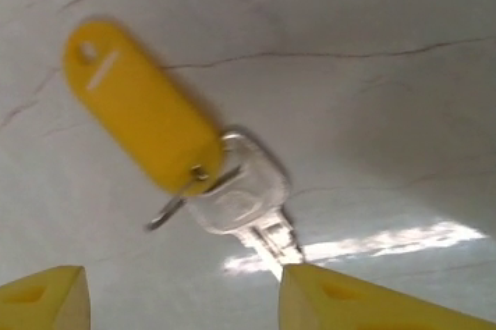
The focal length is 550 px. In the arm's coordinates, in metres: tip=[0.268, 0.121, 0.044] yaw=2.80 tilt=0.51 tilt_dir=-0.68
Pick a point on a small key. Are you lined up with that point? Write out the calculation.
Small key: at (244, 194)
Where the gripper would land: (254, 202)
Offset right in the image ~ -0.003 m
Offset up in the image ~ 0.002 m
Image right, in the arm's axes = (cos(yaw), sin(yaw)) = (cos(2.80), sin(2.80)) = (-0.942, 0.335)
Image up, in the arm's axes = (-sin(yaw), cos(yaw)) = (-0.335, -0.942)
Move = offset right * image right + offset up * image up = -0.003 * (-0.942, 0.335) + 0.002 * (-0.335, -0.942) = (0.002, -0.003) m
Goal = tip + move = (0.268, 0.121) + (0.002, -0.003) = (0.270, 0.118) m
Distance to move = sqrt(0.002**2 + (-0.003)**2) = 0.004 m
Lined up (within 0.02 m)? 0.004 < 0.02, so yes
